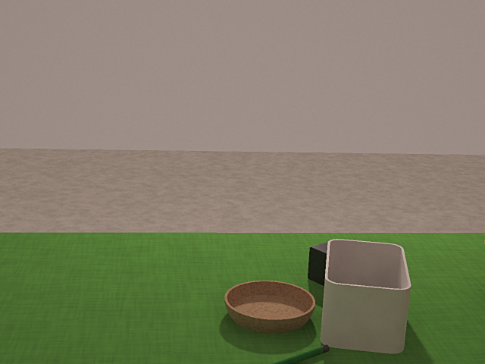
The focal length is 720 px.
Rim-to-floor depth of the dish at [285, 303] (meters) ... 0.015
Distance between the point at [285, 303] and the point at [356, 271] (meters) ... 0.099
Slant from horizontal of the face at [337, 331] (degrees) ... 90
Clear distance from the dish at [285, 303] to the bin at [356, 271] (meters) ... 0.009
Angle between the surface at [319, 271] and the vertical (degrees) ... 0
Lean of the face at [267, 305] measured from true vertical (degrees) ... 90
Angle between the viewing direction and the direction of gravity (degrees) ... 74
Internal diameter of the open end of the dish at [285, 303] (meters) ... 0.097
